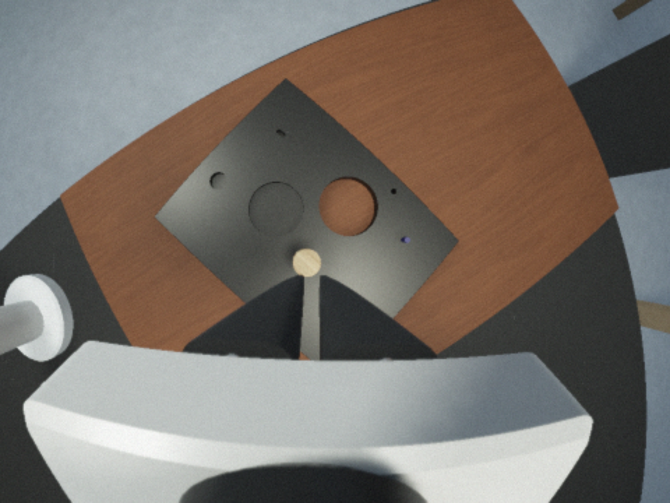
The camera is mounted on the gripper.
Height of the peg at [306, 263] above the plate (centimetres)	2.5
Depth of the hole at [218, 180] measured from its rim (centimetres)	0.9
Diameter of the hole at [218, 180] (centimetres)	1.5
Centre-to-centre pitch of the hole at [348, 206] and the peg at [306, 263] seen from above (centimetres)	5.9
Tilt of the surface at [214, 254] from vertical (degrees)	90
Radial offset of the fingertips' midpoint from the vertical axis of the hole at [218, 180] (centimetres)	9.9
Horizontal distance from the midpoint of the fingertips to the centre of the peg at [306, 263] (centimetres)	0.5
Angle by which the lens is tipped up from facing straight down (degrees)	8
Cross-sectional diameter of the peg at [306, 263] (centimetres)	2.1
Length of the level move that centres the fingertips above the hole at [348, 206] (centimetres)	6.3
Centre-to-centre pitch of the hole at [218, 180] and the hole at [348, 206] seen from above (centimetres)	11.2
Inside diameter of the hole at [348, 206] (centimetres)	5.1
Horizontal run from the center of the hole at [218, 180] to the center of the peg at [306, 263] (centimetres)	10.0
